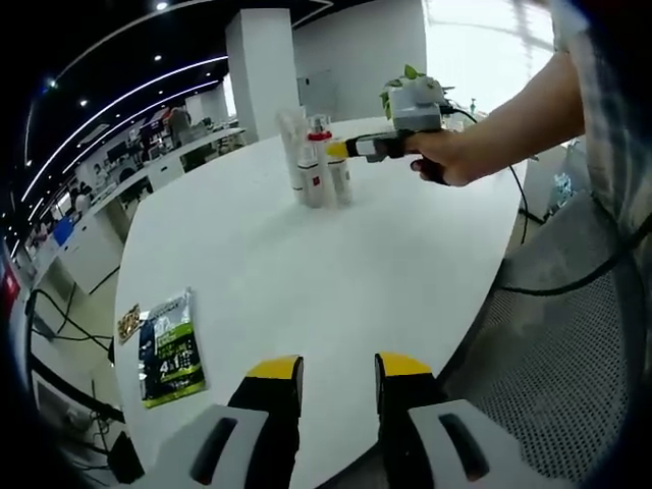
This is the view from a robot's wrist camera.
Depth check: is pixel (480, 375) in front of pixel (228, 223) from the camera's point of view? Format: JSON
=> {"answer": true}
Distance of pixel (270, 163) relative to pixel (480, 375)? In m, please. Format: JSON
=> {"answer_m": 0.737}
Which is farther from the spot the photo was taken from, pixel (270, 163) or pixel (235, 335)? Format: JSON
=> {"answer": "pixel (270, 163)"}
